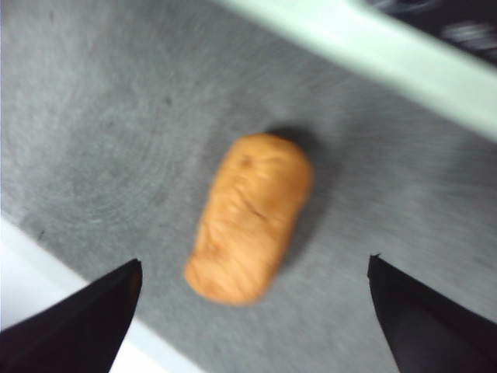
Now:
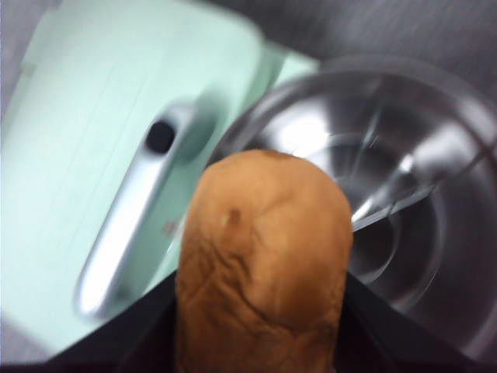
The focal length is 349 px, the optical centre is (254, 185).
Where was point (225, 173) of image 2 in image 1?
moved
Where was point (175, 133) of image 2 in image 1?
out of view
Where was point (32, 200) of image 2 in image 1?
out of view
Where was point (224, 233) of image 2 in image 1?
moved
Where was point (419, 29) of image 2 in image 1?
out of view
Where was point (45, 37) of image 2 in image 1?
out of view
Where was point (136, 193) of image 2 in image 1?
out of view
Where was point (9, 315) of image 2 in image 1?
out of view
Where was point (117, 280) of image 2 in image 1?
out of view
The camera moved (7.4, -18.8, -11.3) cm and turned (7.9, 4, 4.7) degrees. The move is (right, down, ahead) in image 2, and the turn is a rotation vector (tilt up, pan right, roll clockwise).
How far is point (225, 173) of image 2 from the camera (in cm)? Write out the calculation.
In image 1: it moved, so can't triangulate
Estimated depth ≈ 8.7 cm
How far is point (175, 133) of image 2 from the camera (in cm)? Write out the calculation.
In image 1: out of view, so can't triangulate
Estimated depth ≈ 19.0 cm
